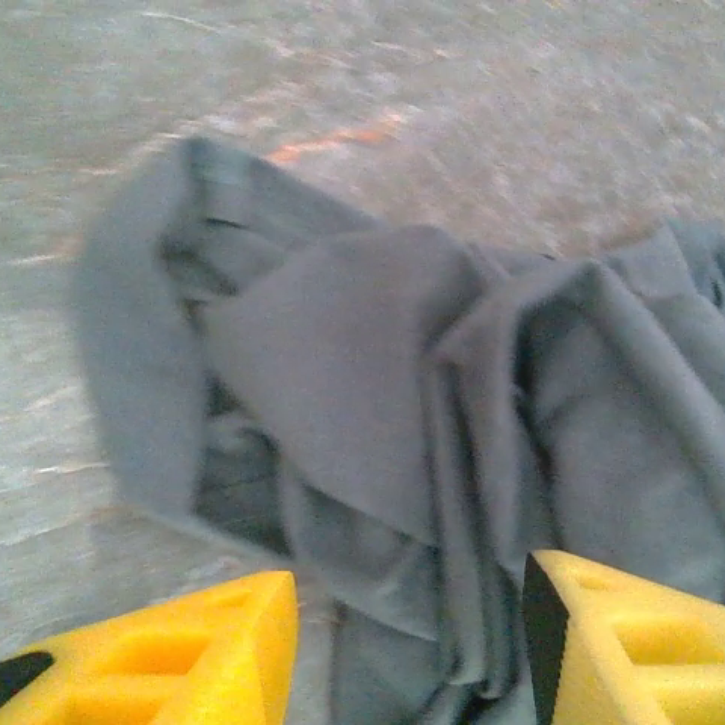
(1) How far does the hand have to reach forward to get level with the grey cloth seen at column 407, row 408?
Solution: 4.2 in from the fingertips.
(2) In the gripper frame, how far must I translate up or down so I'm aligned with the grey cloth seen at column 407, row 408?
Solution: You'd move 1.2 in down.
